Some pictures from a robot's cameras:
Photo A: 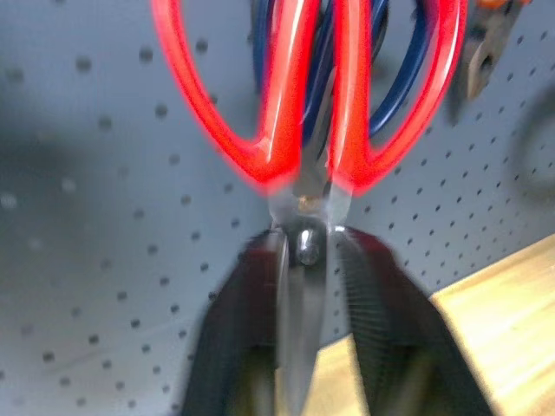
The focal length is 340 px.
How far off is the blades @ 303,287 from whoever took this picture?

about 10.3 centimetres

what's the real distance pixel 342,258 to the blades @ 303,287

about 1.8 centimetres

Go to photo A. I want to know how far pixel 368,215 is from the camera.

about 26.1 centimetres

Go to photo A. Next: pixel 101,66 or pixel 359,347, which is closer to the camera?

pixel 359,347

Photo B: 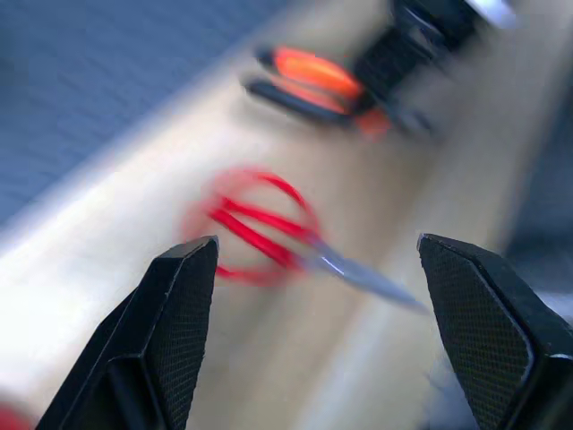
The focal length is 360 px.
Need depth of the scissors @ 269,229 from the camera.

about 25.8 centimetres

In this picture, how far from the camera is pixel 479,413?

about 7.2 centimetres

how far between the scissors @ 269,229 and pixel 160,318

about 19.4 centimetres

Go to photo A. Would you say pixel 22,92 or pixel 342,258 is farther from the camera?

pixel 22,92

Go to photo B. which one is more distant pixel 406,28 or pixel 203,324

pixel 406,28

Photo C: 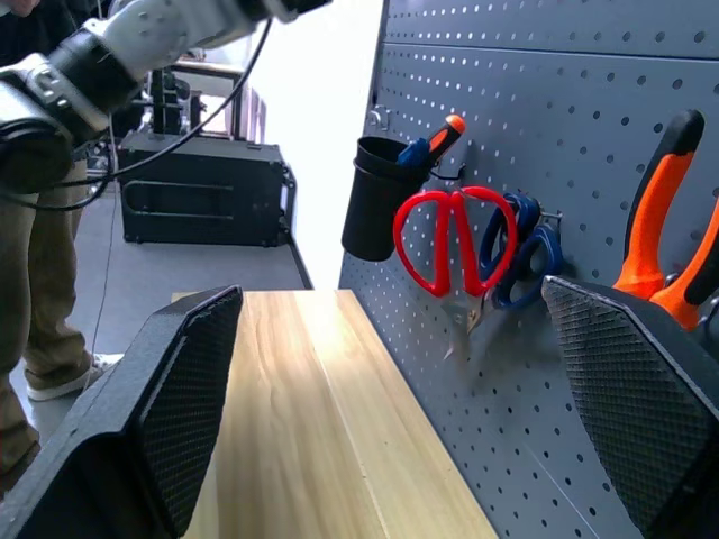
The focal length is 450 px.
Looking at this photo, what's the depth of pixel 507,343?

about 38.5 centimetres

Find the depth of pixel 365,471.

about 43.3 centimetres

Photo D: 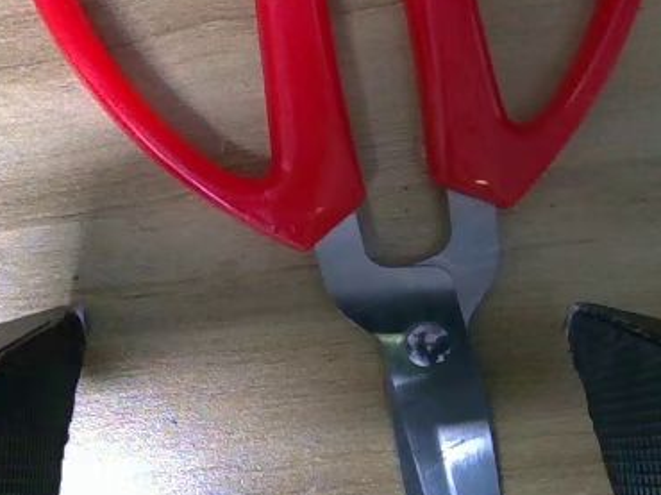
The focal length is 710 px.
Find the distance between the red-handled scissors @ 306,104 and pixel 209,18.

about 2.0 centimetres

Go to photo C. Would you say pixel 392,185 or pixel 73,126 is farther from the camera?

pixel 392,185

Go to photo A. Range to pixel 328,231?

about 9.9 centimetres

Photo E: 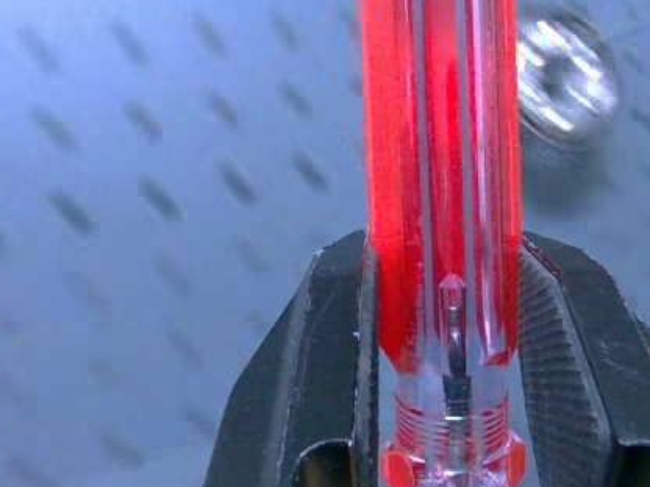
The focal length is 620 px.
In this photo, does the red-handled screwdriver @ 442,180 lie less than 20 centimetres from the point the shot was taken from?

yes

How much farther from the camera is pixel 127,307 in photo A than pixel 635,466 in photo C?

14.2 centimetres

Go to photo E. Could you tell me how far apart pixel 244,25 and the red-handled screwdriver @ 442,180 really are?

about 11.3 centimetres

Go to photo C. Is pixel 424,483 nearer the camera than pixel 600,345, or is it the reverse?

pixel 600,345

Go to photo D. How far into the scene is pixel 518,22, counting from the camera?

about 11.2 centimetres

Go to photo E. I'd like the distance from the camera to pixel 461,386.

about 9.4 centimetres

